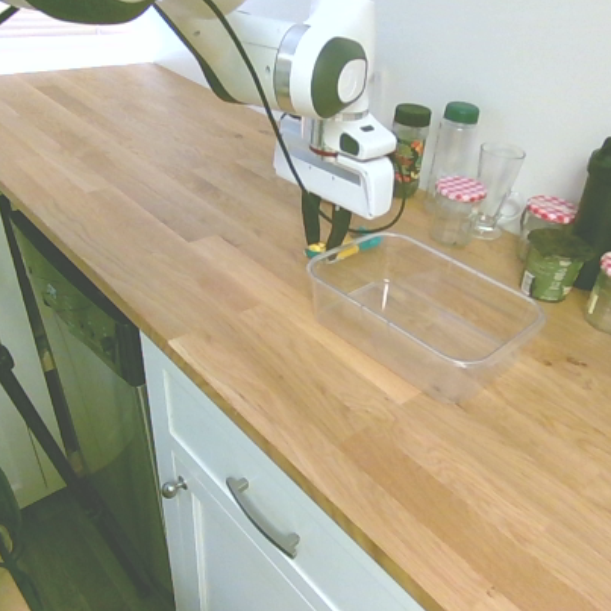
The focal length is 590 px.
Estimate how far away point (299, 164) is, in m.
0.83
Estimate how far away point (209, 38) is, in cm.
61.2
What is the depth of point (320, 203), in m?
0.87
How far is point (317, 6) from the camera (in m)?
0.66
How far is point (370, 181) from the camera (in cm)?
74.5
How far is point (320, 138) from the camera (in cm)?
75.4
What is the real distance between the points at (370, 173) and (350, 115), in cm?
7.5
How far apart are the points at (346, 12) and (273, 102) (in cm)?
12.6
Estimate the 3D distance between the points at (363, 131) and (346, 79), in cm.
9.8
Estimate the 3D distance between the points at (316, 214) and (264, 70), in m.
0.26
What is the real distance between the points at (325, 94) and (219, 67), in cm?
12.5
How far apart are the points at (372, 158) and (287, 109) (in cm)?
12.5
